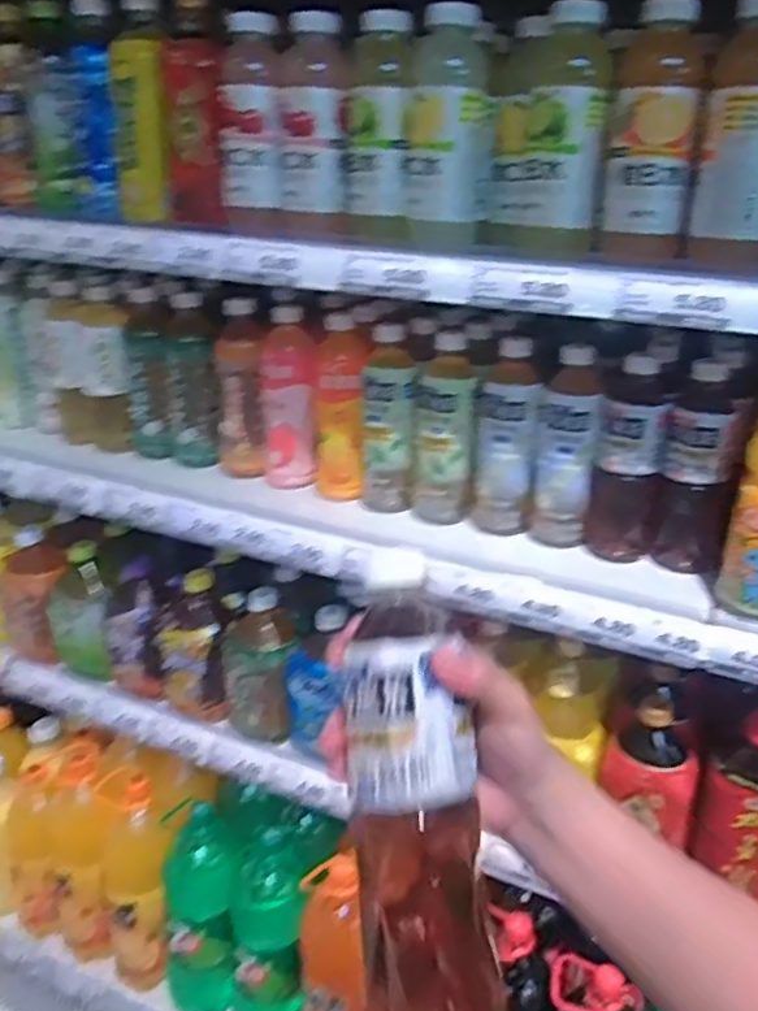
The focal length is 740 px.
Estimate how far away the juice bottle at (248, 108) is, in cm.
73.4
